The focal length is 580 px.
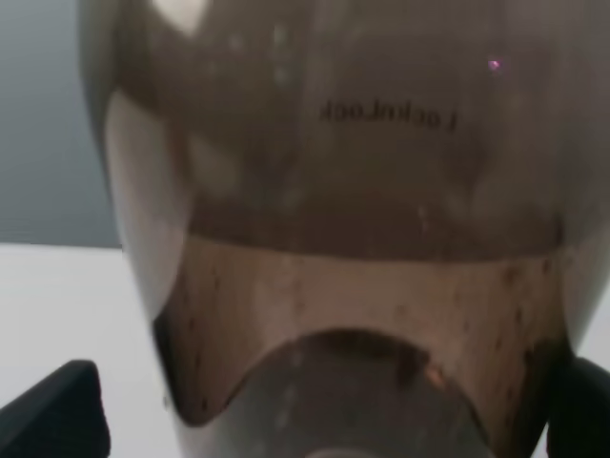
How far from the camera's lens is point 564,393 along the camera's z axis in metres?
0.109

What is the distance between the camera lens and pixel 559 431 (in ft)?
0.368

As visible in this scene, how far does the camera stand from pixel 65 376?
0.107m

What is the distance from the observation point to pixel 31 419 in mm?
92

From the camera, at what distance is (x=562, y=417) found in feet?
0.361
